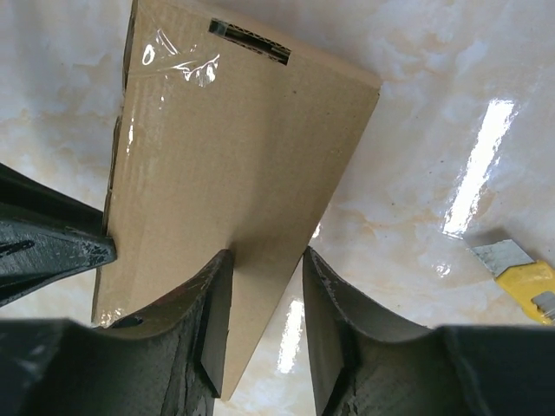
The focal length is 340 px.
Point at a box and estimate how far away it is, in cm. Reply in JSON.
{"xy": [241, 123], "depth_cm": 12.5}
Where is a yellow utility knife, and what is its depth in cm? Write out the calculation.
Pixel: (526, 279)
Edges: (506, 292), (539, 261)
Apparent size = sqrt((539 - 506)**2 + (292 - 261)**2) = 45 px
Actual size ~ 2.1 cm
Depth = focal length * actual size / apparent size = 340 * 2.1 / 45 = 15.9 cm
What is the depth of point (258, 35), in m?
0.112
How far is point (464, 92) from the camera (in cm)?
14.5
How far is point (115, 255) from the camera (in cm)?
17.0
